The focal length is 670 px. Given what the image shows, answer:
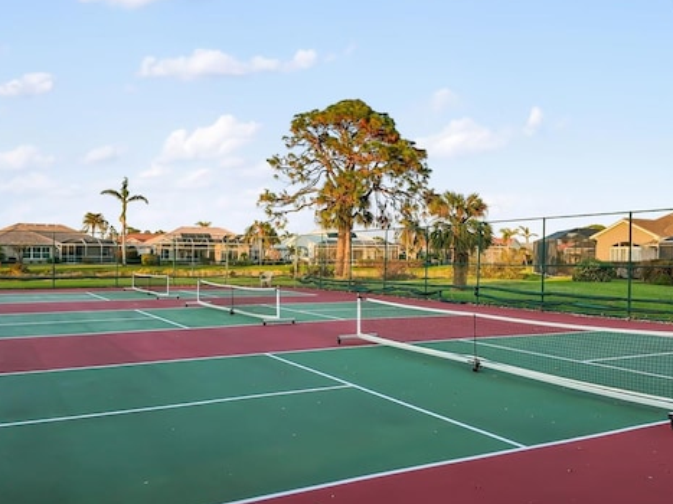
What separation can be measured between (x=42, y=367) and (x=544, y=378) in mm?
7221

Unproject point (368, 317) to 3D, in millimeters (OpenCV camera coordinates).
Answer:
(867, 1795, 18191)

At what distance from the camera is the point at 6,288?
2932cm

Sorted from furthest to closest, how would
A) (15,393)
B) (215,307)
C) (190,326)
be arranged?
(215,307)
(190,326)
(15,393)

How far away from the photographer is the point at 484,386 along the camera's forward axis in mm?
8613

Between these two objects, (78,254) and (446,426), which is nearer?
(446,426)

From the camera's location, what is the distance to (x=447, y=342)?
13059 mm

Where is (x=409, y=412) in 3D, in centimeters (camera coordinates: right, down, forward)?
(79, 173, 714)

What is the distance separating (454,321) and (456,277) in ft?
26.0

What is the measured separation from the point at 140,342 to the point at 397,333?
17.7 feet

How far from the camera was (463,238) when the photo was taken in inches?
1027

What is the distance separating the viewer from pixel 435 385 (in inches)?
342

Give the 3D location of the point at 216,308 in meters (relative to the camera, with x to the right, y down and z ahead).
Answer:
(-3.58, 1.71, 19.95)

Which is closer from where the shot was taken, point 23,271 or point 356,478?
point 356,478

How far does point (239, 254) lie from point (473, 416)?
163 feet

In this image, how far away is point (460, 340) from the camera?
523 inches

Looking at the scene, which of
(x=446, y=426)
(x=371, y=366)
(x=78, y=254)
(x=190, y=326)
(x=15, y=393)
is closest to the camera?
(x=446, y=426)

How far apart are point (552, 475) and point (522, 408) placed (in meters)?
2.31

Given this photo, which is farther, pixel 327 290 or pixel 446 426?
pixel 327 290

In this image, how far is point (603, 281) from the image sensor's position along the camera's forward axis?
78.0 ft

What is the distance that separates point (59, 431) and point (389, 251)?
2697cm

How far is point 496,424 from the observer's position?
6.71 m

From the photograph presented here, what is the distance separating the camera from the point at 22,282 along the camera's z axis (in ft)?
115
